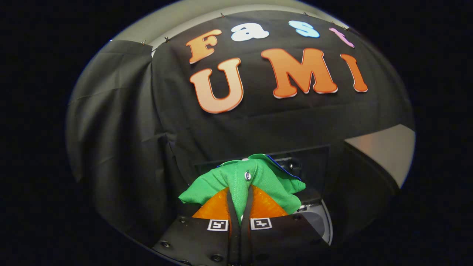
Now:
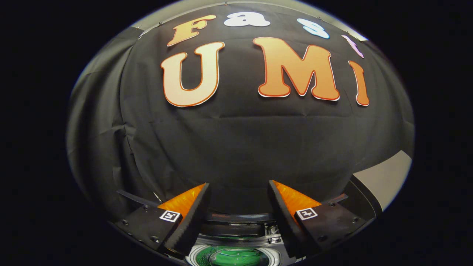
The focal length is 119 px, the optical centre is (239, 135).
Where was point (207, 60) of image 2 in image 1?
[231, 75]
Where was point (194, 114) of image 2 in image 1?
[228, 117]
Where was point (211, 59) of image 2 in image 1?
[233, 73]
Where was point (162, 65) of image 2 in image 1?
[191, 80]
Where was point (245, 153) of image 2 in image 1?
[272, 142]
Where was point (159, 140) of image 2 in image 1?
[199, 142]
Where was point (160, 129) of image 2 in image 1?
[199, 133]
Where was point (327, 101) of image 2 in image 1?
[328, 94]
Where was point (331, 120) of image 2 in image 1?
[333, 108]
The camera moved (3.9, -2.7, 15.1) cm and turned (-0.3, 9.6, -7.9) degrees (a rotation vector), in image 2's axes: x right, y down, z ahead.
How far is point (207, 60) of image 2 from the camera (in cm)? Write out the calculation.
Match in image 1: (231, 75)
Lens distortion: too large to triangulate
Depth by eye: about 37.4 cm
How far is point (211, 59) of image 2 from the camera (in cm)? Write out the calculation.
Match in image 1: (233, 73)
Lens distortion: too large to triangulate
Depth by eye: about 37.1 cm
